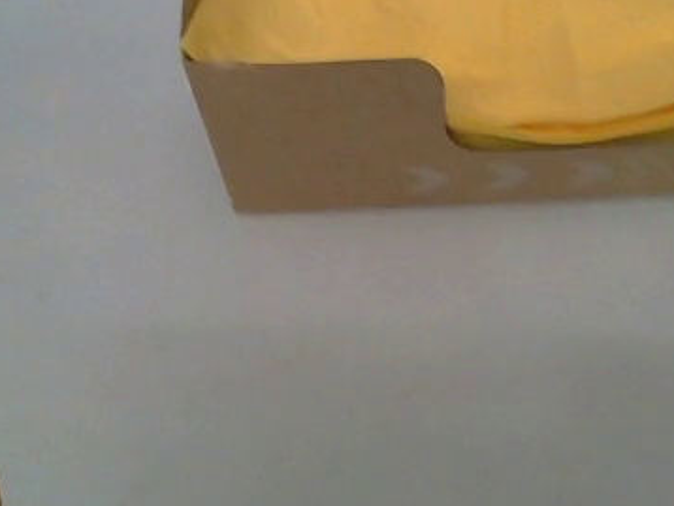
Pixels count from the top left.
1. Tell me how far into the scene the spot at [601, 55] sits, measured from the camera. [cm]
approximately 18.1 centimeters
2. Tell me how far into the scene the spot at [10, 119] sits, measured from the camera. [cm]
approximately 25.5 centimeters
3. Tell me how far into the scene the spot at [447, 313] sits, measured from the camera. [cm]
approximately 19.0 centimeters
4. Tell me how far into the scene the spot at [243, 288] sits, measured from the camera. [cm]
approximately 20.2 centimeters
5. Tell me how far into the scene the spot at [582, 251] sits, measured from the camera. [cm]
approximately 19.6 centimeters
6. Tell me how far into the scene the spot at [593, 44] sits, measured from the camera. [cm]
approximately 18.7 centimeters
